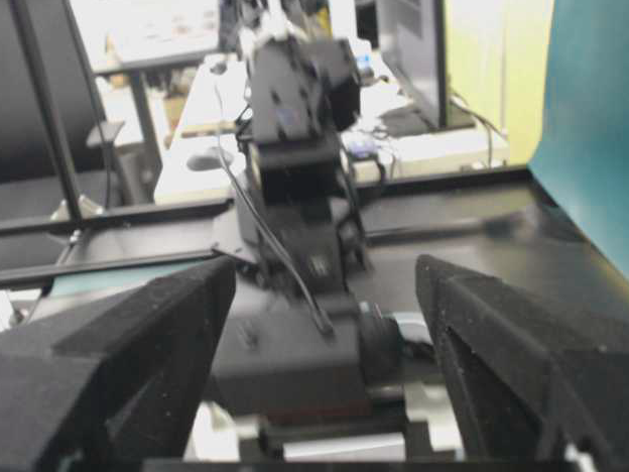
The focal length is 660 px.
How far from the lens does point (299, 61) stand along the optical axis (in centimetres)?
42.2

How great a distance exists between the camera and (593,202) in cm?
73.3

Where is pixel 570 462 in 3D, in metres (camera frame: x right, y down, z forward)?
(0.031, 0.027, 0.079)

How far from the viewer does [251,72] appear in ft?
1.41

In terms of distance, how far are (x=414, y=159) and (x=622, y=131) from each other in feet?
1.64

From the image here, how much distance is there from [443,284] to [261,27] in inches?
13.27

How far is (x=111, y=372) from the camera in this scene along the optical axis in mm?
87

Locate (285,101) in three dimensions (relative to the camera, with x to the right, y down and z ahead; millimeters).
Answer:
(-18, -83, 406)

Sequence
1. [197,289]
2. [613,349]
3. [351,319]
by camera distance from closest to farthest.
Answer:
1. [613,349]
2. [197,289]
3. [351,319]

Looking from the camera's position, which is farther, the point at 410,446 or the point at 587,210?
the point at 587,210

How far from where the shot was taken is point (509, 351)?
9.6 centimetres

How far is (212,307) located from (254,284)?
576 millimetres

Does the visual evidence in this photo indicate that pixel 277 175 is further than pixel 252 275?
No

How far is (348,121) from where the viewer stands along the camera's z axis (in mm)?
450

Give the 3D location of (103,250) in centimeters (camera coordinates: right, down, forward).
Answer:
(-27.0, 1.9, 83.6)

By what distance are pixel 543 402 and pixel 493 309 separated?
0.078 feet

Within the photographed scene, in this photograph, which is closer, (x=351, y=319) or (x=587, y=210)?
(x=351, y=319)

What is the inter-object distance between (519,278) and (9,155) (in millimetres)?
1380

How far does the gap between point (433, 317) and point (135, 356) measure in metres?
0.07

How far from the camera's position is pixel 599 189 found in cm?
71.5

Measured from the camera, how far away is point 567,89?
774 millimetres

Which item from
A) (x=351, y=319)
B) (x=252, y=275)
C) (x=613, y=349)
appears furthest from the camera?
(x=252, y=275)

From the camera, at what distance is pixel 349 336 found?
0.983 feet
